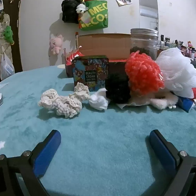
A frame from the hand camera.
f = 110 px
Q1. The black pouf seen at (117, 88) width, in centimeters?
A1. 3.2 centimeters

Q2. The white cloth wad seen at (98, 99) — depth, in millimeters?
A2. 148 millimeters

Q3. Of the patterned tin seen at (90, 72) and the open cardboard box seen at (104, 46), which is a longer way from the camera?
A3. The open cardboard box

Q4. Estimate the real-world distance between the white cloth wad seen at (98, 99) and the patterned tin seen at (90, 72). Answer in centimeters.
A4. 6.9 centimeters

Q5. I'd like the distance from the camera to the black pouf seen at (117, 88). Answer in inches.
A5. 5.5 inches

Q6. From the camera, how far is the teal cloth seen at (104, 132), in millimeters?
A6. 116 millimeters

